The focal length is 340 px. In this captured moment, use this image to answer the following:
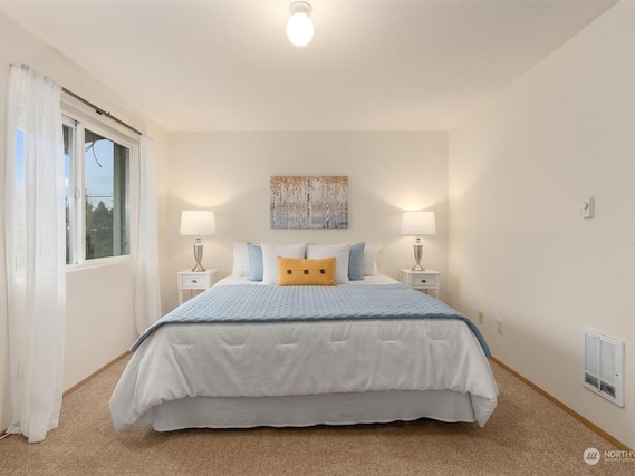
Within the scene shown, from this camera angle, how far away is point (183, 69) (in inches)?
95.1

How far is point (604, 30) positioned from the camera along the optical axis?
74.4 inches

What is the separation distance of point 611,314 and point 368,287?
153 cm

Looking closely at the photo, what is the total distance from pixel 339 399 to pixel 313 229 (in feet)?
7.46

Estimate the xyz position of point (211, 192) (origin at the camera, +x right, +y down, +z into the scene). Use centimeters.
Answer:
(-124, -54, 391)

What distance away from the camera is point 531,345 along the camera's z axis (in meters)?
2.50

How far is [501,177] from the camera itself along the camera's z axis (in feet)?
9.46

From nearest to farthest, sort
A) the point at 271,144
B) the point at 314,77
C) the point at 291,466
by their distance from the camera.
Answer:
the point at 291,466 < the point at 314,77 < the point at 271,144

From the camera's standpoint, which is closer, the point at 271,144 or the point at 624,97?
the point at 624,97

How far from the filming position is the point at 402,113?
3354 millimetres

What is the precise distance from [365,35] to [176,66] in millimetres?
1334

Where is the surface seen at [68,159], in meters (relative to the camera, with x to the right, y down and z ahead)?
(-1.89, -0.59, 2.51)

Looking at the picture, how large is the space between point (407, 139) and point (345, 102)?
1.21m

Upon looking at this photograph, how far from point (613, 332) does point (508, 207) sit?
120 centimetres

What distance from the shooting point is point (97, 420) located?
1981 millimetres

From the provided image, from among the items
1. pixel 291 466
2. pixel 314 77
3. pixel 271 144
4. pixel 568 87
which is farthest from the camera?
pixel 271 144

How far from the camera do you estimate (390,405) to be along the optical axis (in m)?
1.92

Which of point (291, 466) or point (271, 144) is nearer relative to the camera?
point (291, 466)

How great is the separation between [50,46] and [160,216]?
1.87m

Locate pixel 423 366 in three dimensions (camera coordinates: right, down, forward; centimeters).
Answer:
(58, 71, 188)

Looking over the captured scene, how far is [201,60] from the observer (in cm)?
229

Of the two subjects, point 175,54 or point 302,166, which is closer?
point 175,54

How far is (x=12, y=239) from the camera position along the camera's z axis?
1.81m
